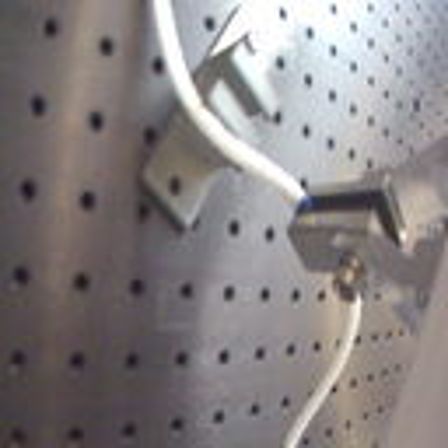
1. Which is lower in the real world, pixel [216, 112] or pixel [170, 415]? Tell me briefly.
The one that's lower is pixel [170, 415].
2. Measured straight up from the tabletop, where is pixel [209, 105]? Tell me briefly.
Relative to the tabletop, the height of pixel [209, 105] is 2.4 centimetres.
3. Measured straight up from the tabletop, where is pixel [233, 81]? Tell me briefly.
Pixel [233, 81] is 2.1 centimetres above the tabletop.
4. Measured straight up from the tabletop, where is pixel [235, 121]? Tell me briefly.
Relative to the tabletop, the height of pixel [235, 121] is 2.8 centimetres.
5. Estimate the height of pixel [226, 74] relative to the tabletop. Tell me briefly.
Pixel [226, 74] is 2.0 centimetres above the tabletop.
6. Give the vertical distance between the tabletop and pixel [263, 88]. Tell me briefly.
Relative to the tabletop, the height of pixel [263, 88] is 2.7 centimetres.
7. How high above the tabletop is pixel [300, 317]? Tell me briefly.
Pixel [300, 317] is 0.0 centimetres above the tabletop.
